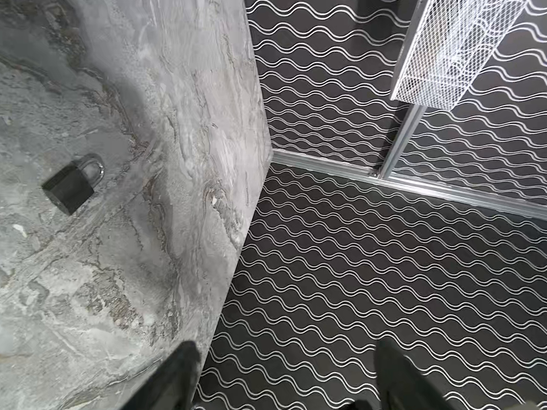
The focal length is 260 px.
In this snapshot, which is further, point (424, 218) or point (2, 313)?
point (424, 218)

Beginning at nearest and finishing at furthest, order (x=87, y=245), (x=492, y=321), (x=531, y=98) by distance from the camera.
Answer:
(x=87, y=245), (x=531, y=98), (x=492, y=321)

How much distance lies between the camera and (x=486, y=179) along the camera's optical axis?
72.5 centimetres

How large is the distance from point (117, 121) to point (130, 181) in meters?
0.068

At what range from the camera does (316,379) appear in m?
0.685

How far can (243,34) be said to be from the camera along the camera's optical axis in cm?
48.9

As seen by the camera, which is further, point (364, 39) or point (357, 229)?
point (357, 229)

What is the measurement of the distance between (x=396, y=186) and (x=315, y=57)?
0.497 metres

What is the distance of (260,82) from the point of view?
0.677 m

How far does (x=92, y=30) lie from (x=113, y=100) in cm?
5.8

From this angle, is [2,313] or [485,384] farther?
[485,384]

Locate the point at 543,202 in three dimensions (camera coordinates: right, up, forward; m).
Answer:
(0.837, 0.008, 0.743)

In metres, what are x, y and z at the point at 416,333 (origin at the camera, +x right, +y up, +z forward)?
(0.383, -0.318, 0.686)

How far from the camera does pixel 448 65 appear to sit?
0.377 metres

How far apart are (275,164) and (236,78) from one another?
18.43 inches

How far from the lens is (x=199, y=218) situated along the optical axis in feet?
1.644

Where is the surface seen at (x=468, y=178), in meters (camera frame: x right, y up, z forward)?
(0.598, 0.077, 0.744)

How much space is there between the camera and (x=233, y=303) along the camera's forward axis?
78.8cm

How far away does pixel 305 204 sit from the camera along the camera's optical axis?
0.878 m

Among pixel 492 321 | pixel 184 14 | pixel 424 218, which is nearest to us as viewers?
pixel 184 14

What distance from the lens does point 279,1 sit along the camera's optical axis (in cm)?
48.3

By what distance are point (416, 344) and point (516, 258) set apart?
382mm

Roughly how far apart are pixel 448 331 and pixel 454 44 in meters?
0.655
